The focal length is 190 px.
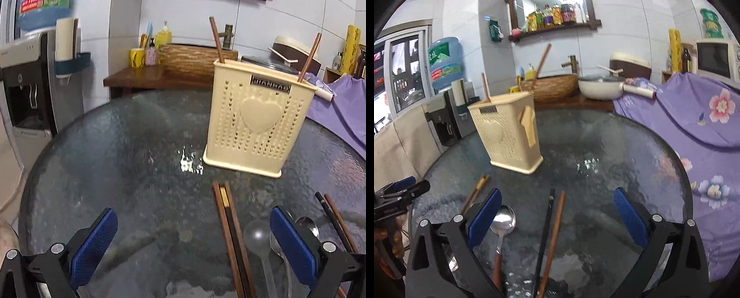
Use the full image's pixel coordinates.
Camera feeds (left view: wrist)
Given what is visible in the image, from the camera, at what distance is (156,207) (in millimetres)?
226

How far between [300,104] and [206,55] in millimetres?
586

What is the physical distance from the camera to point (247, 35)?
3.213ft

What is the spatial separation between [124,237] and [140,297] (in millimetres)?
70

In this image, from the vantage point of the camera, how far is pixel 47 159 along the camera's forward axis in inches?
11.03

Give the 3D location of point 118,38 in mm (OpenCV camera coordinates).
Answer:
(-327, -550, 800)

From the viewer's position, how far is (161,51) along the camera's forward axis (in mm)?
781

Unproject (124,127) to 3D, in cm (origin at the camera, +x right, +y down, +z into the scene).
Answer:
(-12.5, -4.6, 39.1)

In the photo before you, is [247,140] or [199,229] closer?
[199,229]

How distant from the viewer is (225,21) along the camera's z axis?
947 millimetres

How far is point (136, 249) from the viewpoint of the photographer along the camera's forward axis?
0.578 ft

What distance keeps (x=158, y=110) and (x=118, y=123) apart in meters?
0.118

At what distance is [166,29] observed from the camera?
0.974 metres

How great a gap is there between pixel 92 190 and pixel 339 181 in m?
0.436

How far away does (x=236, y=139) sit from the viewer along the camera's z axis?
0.270 metres

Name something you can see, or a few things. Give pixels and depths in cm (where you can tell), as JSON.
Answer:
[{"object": "round glass table", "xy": [132, 146]}, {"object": "clear plastic spoon", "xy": [258, 240]}, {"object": "water dispenser", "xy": [26, 84]}, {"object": "basin", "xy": [191, 59], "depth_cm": 71.7}, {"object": "cream perforated utensil holder", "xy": [252, 123], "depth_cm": 24.7}]

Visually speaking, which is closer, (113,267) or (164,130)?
(113,267)

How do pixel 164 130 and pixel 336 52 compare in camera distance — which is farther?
pixel 336 52
